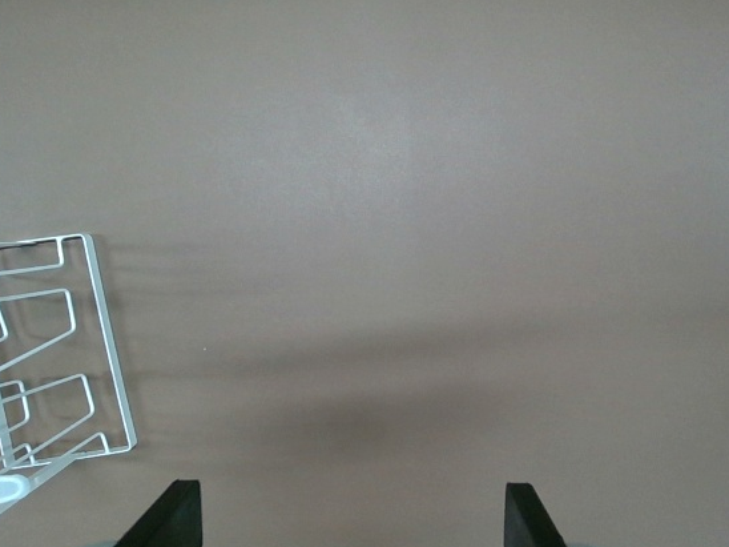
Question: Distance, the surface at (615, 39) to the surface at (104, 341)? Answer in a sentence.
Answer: The 3D distance between the surface at (615, 39) and the surface at (104, 341) comes to 59.0 centimetres.

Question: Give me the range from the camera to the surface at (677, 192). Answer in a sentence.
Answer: From where the picture was taken, the surface at (677, 192) is about 50.4 centimetres away.

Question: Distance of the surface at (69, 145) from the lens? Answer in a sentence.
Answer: Along the camera's viewing axis, the surface at (69, 145) is 52.0 centimetres out.

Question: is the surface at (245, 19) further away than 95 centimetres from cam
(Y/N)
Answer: N

